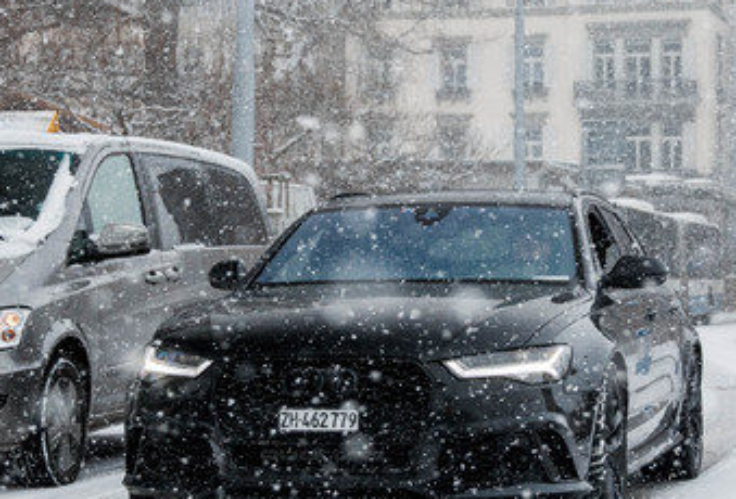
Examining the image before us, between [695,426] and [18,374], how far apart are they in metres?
3.67

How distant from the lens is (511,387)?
759 cm

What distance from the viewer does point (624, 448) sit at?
8284mm

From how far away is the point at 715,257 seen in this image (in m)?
58.3

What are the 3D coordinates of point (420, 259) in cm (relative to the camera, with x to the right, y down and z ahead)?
(24, 4, 896)

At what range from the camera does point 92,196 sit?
10924mm

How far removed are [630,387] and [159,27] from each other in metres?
25.6

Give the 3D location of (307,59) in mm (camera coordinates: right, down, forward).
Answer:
(-1120, -3499, 36108)

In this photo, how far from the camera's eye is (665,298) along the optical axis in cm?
1050

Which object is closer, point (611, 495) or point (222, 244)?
point (611, 495)

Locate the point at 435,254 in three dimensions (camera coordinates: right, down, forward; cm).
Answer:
(31, 2, 898)

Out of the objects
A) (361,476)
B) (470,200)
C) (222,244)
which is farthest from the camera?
(222,244)

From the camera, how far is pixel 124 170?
11.5 m

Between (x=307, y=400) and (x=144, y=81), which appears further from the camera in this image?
(x=144, y=81)

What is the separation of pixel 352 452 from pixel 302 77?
30.0 m

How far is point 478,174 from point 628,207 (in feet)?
59.8

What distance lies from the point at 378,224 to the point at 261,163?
93.7 feet

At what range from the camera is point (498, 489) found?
7.57 metres

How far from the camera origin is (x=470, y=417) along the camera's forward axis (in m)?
7.52

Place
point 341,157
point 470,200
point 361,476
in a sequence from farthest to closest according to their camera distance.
point 341,157
point 470,200
point 361,476

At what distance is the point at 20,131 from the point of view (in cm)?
1157

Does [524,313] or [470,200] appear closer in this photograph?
[524,313]

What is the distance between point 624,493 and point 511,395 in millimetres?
1051
